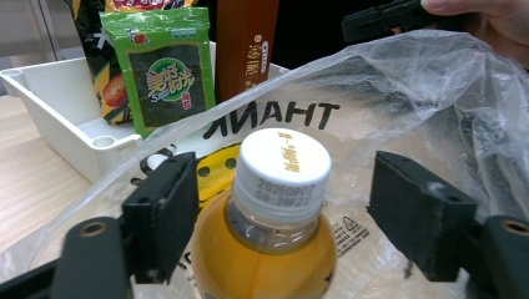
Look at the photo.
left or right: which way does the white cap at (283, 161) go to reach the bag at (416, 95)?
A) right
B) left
A
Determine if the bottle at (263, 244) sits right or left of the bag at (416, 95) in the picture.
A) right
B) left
B
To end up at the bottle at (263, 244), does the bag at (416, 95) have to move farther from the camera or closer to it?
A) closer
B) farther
A
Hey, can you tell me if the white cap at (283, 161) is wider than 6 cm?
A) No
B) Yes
A
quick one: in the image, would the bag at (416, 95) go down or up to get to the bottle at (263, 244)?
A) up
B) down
B
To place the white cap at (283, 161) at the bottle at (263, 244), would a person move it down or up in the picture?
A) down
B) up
A
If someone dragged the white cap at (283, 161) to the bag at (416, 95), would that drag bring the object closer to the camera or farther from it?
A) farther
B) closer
A
